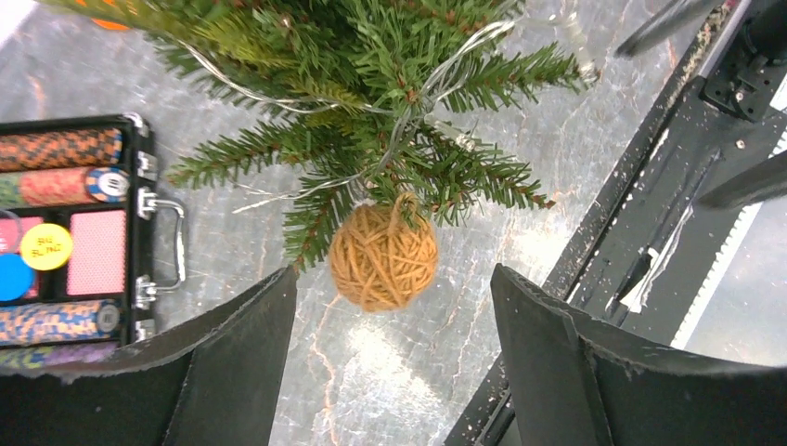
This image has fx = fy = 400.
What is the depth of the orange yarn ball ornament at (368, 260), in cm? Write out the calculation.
Physical size ~ 5.1 cm
Edges: (331, 271), (435, 241)
Size in the image = sqrt((435 - 331)**2 + (271 - 241)**2) = 108 px
Depth = focal length * physical size / size in the image = 400 * 5.1 / 108 = 18.9 cm
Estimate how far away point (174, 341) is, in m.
0.08
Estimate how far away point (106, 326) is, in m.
0.41
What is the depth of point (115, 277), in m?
0.43
